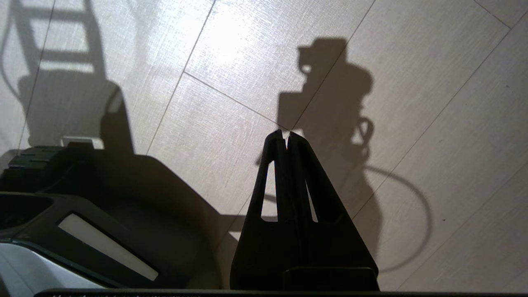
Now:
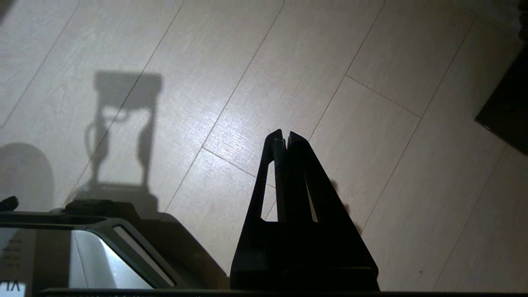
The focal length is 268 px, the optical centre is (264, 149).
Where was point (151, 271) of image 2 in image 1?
[122, 271]
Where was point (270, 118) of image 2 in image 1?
[280, 27]
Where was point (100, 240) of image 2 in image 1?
[32, 251]
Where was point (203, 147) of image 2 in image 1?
[185, 72]
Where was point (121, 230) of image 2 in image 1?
[72, 220]
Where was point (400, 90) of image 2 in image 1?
out of view
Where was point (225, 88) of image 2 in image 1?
out of view
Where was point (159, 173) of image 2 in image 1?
[130, 108]
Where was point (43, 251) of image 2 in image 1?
out of view
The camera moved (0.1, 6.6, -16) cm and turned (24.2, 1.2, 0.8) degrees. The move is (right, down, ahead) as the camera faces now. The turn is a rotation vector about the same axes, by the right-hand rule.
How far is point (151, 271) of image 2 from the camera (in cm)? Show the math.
Same point in image 1: (122, 271)
Lens distortion: small
Without the rotation = (122, 271) rotated by (-24.2, -1.2, -0.8) degrees = (61, 461)
Disparity in y = 461 - 271 = 190 px
Pixels from centre = 461 - 149 = 312 px
Depth = (focal length * move down - pixels from centre * move ahead) / disparity = (268 * 6.6 - 312 * (-16)) / 190 = (1768.8 - (-4992)) / 190 = 6760.8 / 190 = 35.6 cm
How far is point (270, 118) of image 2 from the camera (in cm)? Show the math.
Same point in image 1: (280, 27)
Lens distortion: small
Without the rotation = (280, 27) rotated by (-24.2, -1.2, -0.8) degrees = (272, 148)
Disparity in y = 148 - 118 = 30 px
Pixels from centre = 148 - 149 = -1 px
Depth = (focal length * move down - pixels from centre * move ahead) / disparity = (268 * 6.6 - (-1) * (-16)) / 30 = (1768.8 - 16) / 30 = 1752.8 / 30 = 58.4 cm
